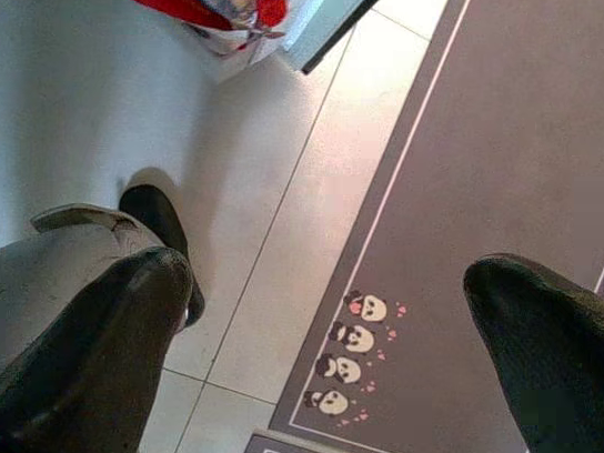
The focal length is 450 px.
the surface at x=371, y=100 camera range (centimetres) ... 62
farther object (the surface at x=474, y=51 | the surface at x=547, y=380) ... surface at x=474, y=51
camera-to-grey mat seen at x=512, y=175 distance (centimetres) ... 68
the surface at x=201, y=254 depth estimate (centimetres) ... 61
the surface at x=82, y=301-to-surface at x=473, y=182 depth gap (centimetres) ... 59
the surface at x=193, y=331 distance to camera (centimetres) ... 62
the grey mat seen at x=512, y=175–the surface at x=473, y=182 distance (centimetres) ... 6
